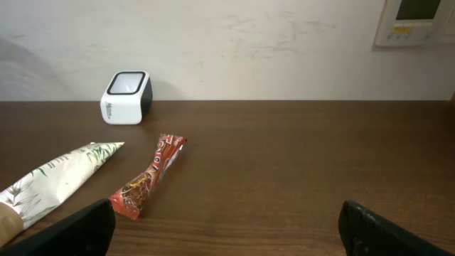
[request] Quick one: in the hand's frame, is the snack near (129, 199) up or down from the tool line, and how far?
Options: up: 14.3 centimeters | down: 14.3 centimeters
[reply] down: 14.3 centimeters
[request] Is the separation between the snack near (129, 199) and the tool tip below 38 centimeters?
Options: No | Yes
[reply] Yes
